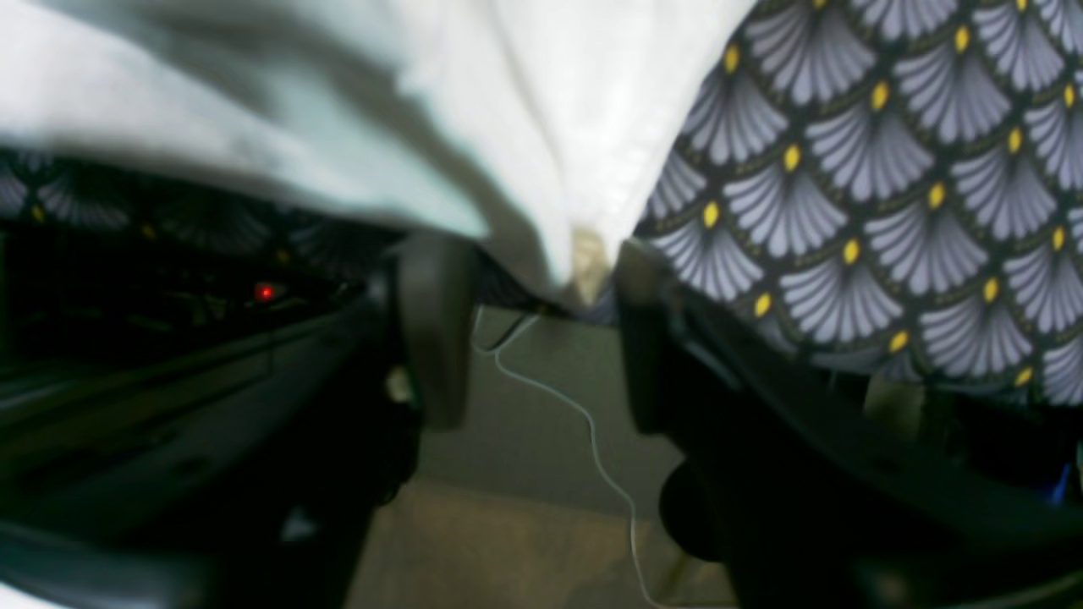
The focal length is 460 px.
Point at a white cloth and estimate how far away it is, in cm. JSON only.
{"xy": [468, 117], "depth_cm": 11.0}
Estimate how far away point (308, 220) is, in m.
0.121
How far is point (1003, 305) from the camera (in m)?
0.128
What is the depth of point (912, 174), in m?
0.124
